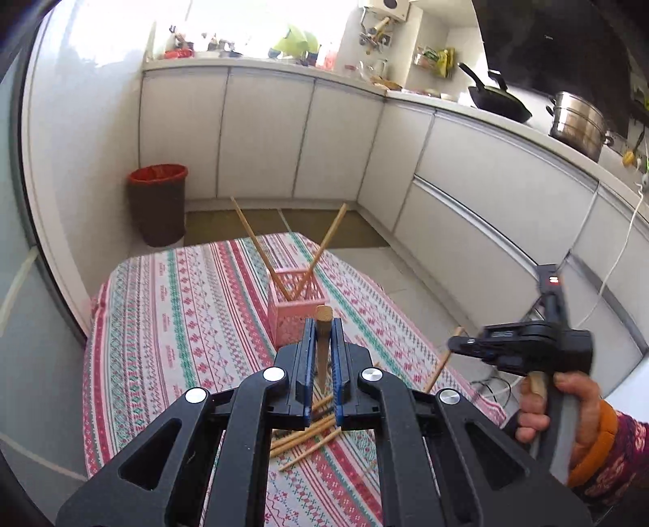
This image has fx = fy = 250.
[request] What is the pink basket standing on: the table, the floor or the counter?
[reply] Table
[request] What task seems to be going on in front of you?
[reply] Wooden sticks are being picked up and put into a pink basket.
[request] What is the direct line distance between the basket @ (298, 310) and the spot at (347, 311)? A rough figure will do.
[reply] 17 cm
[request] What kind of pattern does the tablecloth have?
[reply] Colourful stripes with geometric motifs
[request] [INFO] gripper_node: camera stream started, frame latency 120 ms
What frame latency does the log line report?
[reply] 120 ms
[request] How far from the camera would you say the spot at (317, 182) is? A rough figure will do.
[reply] 131 cm
